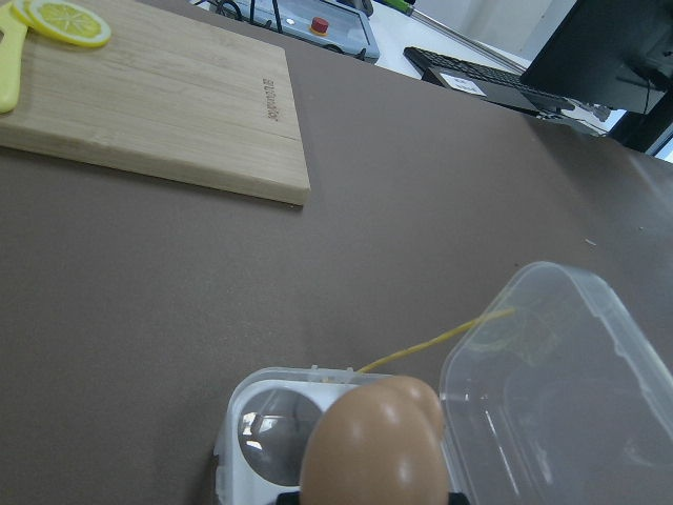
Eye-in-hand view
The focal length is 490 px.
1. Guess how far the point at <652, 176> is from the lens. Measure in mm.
~778 millimetres.
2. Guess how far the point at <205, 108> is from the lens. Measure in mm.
~382 millimetres.
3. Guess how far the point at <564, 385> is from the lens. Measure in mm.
~212 millimetres.
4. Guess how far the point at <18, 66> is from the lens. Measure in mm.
~318 millimetres.
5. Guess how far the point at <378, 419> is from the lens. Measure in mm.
~140 millimetres.
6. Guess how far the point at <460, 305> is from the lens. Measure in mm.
~362 millimetres.
